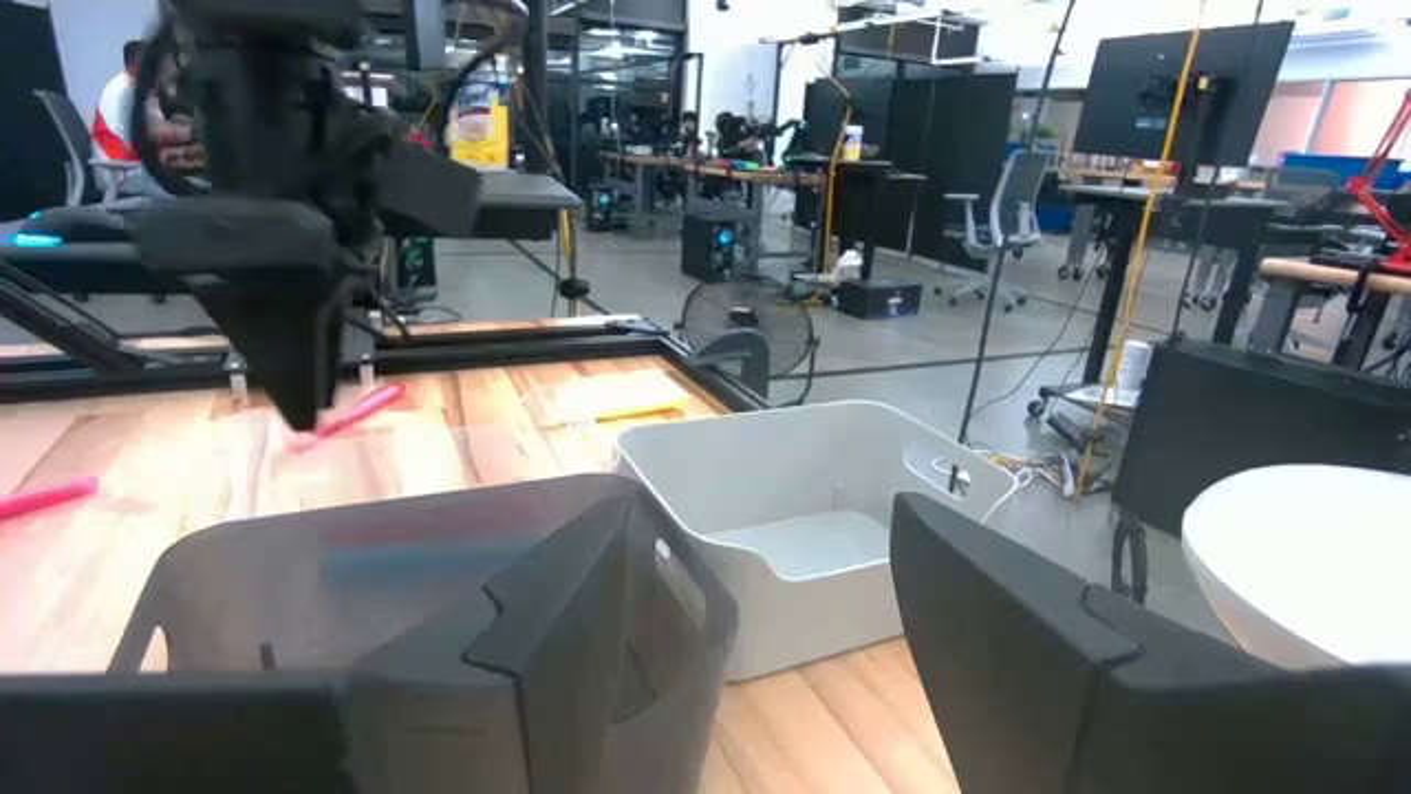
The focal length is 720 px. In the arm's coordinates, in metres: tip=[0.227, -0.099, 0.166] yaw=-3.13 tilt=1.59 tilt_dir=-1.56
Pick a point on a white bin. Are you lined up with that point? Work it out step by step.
White bin: at (805, 541)
Going straight down, the gripper lands: below the picture
Offset right in the picture ≈ 0.073 m
Offset up in the picture ≈ 0.313 m
Picture right, in the arm's axes = (cos(yaw), sin(yaw)) = (cos(-3.13), sin(-3.13)) = (-1.000, -0.012)
Picture up, in the arm's axes = (-sin(yaw), cos(yaw)) = (0.012, -1.000)
Move = offset right * picture right + offset up * picture up = 0.073 * (-1.000, -0.012) + 0.313 * (0.012, -1.000) = (-0.069, -0.314) m
New position = tip + move = (0.227, -0.099) + (-0.069, -0.314) = (0.158, -0.413) m
Length of the move = sqrt((-0.069)^2 + (-0.314)^2) = 0.321 m
Lined up (within 0.02 m)? 0.321 >= 0.02, so no
